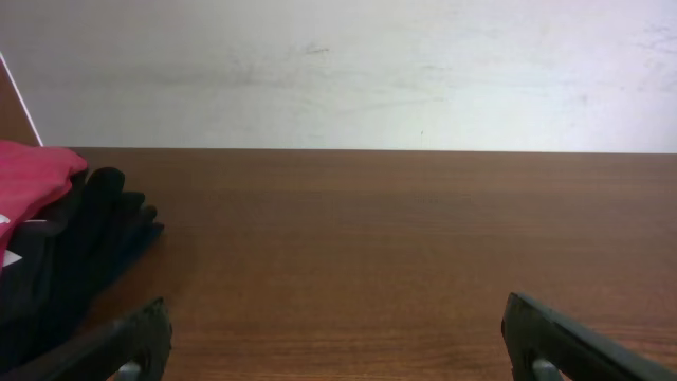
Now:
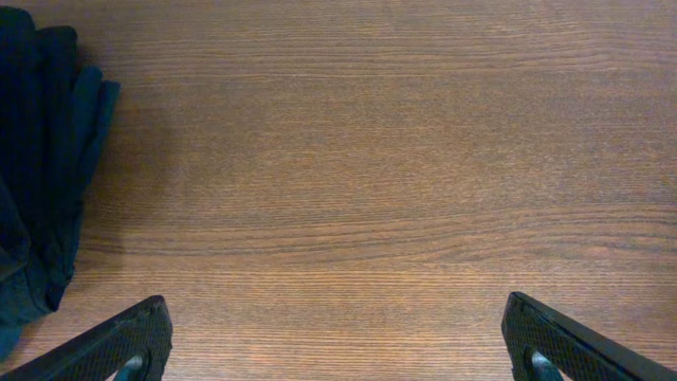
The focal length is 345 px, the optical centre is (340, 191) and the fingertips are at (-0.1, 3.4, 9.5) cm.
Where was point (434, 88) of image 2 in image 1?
[415, 242]
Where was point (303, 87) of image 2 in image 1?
[311, 237]
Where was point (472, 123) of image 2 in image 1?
[449, 264]
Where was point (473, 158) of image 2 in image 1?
[455, 286]
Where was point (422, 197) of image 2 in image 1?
[415, 313]
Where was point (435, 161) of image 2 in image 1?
[422, 288]
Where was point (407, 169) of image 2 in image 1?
[399, 293]
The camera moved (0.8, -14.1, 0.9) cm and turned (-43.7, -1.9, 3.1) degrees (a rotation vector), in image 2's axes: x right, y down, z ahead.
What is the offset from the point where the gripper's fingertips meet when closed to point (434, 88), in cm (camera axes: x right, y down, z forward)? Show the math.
Same point in image 1: (415, 242)
Lens distortion: small
Without the rotation = (415, 242) rotated by (43.7, 1.9, -3.1) degrees = (440, -60)
Parallax in y = -60 - 88 = -148 px
Pixels from centre = -60 - 191 = -251 px
Depth = (focal length * move down - pixels from centre * move ahead) / parallax = (345 * (-14.1) - (-251) * 0.9) / (-148) = (-4864.5 - (-225.9)) / (-148) = -4638.6 / (-148) = 31.3 cm
Right of the camera = (x - centre x) * depth / focal length = (434 - 340) * 31.3 / 345 = 8.5 cm
Down from the camera = (y - centre y) * depth / focal length = (88 - 191) * 31.3 / 345 = -9.3 cm
From the fingertips = (right, down, depth) - fingertips = (8.5, -9.3, 31.3) - (-0.1, 3.4, 9.5) = (8.6, -12.7, 21.8) cm
Between the fingers? no
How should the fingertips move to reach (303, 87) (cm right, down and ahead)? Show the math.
Same point in image 1: (311, 237)
Lens distortion: small
Without the rotation = (311, 237) rotated by (43.7, 1.9, -3.1) degrees = (312, -58)
Parallax in y = -58 - 87 = -145 px
Pixels from centre = -58 - 191 = -249 px
Depth = (focal length * move down - pixels from centre * move ahead) / parallax = (345 * (-14.1) - (-249) * 0.9) / (-145) = (-4864.5 - (-224.1)) / (-145) = -4640.4 / (-145) = 32.0 cm
Right of the camera = (x - centre x) * depth / focal length = (303 - 340) * 32.0 / 345 = -3.4 cm
Down from the camera = (y - centre y) * depth / focal length = (87 - 191) * 32.0 / 345 = -9.6 cm
From the fingertips = (right, down, depth) - fingertips = (-3.4, -9.6, 32.0) - (-0.1, 3.4, 9.5) = (-3.3, -13.0, 22.5) cm
Between the fingers? no
